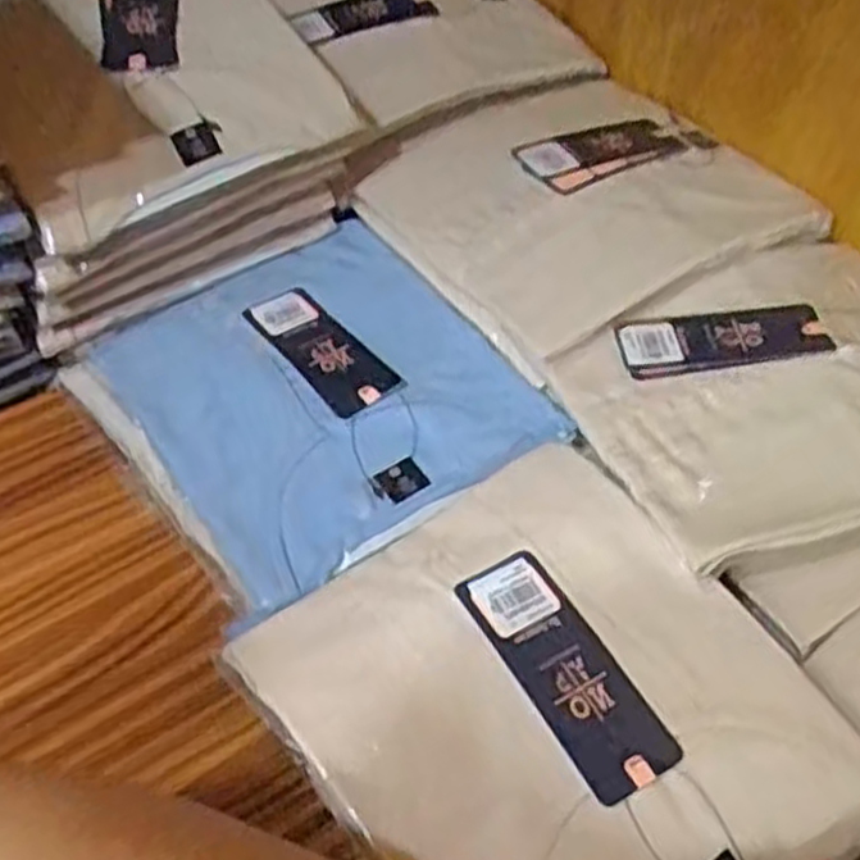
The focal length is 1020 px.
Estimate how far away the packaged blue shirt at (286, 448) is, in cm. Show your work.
Edge pixels: (61, 374), (572, 438)
Real size ≈ 31.6 cm
Apparent size = √((572 − 61)² + (438 − 374)²) = 515 px
Depth = focal length × real size ÷ apparent size = 1020 × 31.6 ÷ 515 = 62.6 cm
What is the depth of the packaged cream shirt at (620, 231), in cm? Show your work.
Edge pixels: (354, 195), (829, 231)
Real size ≈ 31.9 cm
Apparent size = √((829 − 354)² + (231 − 195)²) = 476 px
Depth = focal length × real size ÷ apparent size = 1020 × 31.9 ÷ 476 = 68.4 cm
